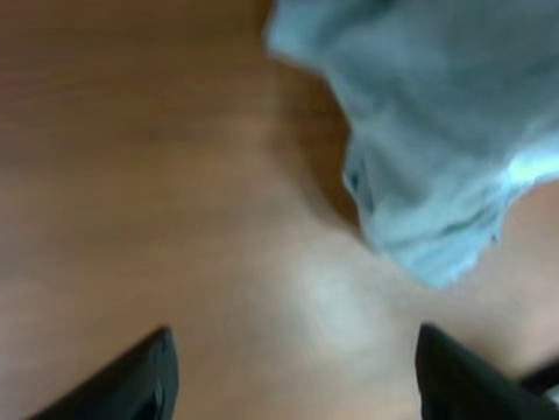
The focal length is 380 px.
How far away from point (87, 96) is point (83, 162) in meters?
0.028

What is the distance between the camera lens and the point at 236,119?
185 mm

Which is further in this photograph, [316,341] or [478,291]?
[478,291]

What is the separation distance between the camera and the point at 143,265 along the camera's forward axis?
0.194 m

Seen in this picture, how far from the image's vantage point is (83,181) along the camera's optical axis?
0.559ft

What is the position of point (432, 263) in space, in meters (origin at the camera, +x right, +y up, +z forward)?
(0.093, -0.032, 0.224)

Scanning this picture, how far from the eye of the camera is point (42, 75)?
0.497 feet

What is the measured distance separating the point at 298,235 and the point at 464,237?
0.321ft

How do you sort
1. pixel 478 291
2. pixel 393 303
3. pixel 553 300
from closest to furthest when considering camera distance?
pixel 393 303 < pixel 478 291 < pixel 553 300

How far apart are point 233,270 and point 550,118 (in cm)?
19.0

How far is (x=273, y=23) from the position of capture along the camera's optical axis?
17.4cm

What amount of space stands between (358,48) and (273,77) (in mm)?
43

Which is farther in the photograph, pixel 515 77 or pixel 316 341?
pixel 316 341

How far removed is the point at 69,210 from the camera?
0.172 metres

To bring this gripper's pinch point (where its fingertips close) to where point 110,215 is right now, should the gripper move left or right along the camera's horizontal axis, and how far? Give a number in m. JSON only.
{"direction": "left", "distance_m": 0.083}

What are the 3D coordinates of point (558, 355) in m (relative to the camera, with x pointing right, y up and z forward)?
(0.323, -0.168, 0.416)

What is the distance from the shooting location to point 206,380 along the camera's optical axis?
23.5 centimetres

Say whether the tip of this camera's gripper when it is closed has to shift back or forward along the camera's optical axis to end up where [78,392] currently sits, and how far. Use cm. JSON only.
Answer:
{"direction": "back", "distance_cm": 3.0}

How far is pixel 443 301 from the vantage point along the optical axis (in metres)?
0.297

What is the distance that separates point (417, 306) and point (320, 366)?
0.288ft

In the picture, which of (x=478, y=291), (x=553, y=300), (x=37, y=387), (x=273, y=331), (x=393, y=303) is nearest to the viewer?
(x=37, y=387)

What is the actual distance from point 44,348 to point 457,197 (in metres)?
0.215

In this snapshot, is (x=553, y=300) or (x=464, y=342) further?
(x=553, y=300)

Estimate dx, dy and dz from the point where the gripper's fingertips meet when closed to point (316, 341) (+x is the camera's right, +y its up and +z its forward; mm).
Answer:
(21, -56, 164)

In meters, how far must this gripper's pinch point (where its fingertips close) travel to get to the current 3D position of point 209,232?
0.116

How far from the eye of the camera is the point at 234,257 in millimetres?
212

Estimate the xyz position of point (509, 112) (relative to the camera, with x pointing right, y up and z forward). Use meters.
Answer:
(0.115, 0.049, 0.181)
